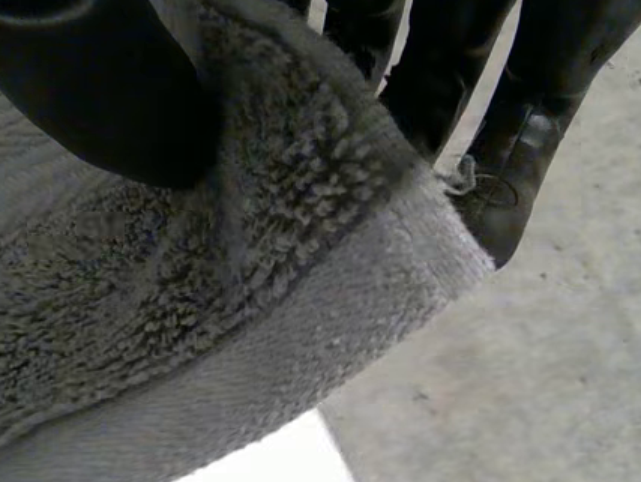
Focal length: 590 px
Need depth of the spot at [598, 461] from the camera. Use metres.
It's 0.533 m away.

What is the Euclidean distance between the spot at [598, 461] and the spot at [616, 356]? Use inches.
Somewhere around 3.9 in.

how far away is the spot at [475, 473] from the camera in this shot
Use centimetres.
Maybe 57.0 cm.

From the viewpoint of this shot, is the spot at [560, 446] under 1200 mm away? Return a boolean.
true

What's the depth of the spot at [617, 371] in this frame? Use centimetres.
Maybe 52.4 cm.

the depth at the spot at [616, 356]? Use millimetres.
It's roughly 524 mm from the lens.

